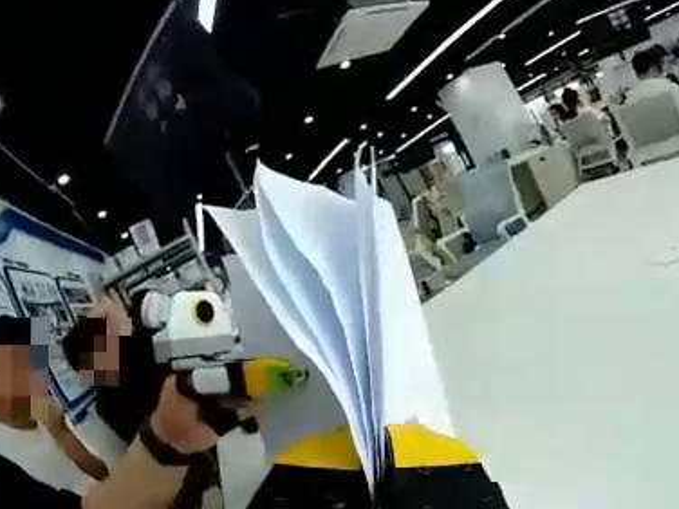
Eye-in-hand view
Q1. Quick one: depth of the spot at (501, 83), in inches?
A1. 234.0 in

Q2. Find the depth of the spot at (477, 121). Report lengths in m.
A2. 6.033 m

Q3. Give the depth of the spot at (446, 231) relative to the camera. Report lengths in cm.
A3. 266.3 cm

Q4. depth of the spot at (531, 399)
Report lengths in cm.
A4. 29.9 cm

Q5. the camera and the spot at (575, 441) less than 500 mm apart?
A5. yep

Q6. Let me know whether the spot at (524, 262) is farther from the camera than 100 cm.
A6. nope

